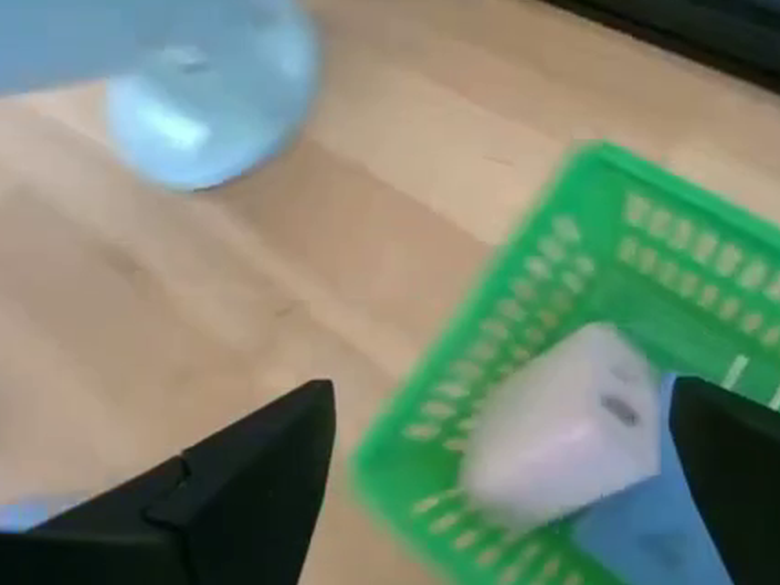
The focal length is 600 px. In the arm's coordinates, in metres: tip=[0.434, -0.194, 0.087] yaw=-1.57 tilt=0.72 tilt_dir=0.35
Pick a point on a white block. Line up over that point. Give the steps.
White block: pixel (576, 423)
Where the gripper would land: (545, 429)
Gap right in the image ~ 0.008 m
Gap up in the image ~ 0.001 m
Image right, in the arm's axes = (cos(yaw), sin(yaw)) = (cos(-1.57), sin(-1.57)) = (0.001, -1.000)
Image up, in the arm's axes = (-sin(yaw), cos(yaw)) = (1.000, 0.001)
Move = gap right * image right + gap up * image up = 0.008 * (0.001, -1.000) + 0.001 * (1.000, 0.001) = (0.001, -0.008) m
Target = tip + move = (0.434, -0.194) + (0.001, -0.008) = (0.435, -0.202) m
Distance to move = sqrt(0.001**2 + (-0.008)**2) = 0.008 m
Lined up already (within 0.02 m)? 0.008 < 0.02, so yes
